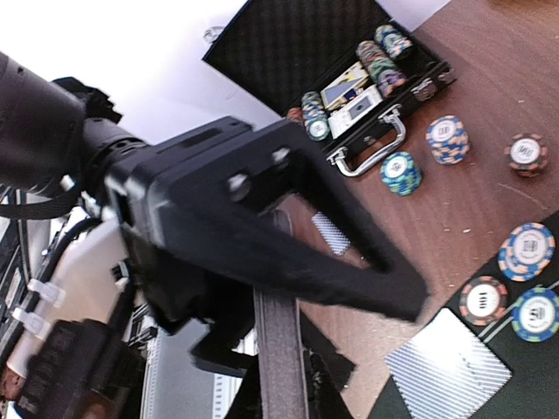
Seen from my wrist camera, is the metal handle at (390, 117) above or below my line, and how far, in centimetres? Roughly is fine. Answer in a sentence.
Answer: That's 5 centimetres up, gripper frame.
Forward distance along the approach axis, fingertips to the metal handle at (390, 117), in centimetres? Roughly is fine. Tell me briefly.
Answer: Looks like 30 centimetres.
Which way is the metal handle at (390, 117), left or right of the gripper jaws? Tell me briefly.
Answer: Looks like right.
